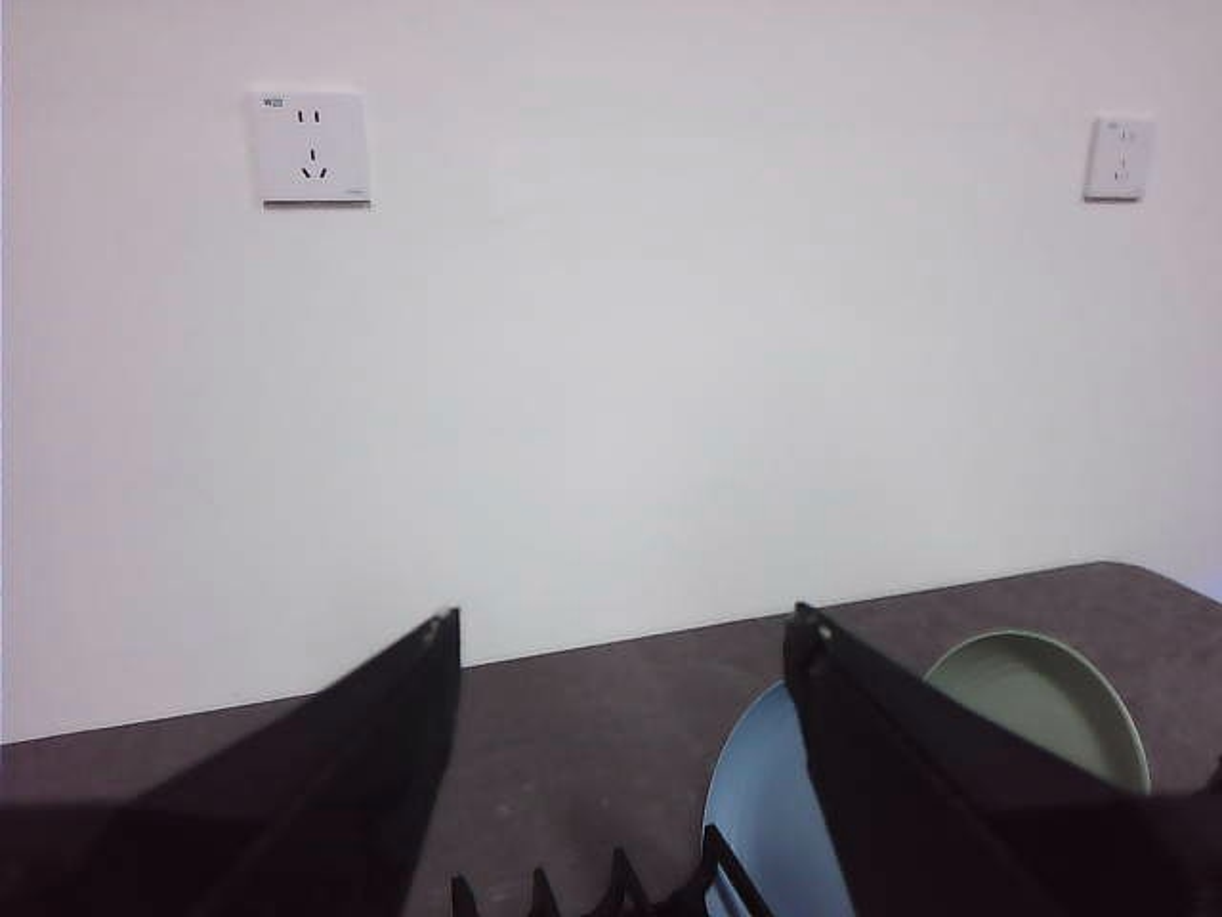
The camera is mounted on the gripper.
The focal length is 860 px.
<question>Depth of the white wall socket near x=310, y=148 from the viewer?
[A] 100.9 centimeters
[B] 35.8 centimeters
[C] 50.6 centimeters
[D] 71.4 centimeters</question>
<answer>D</answer>
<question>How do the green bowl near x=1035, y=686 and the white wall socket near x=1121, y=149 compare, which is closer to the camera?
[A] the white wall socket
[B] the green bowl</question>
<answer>B</answer>
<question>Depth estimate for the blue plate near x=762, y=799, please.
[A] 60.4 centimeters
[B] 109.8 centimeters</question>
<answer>A</answer>
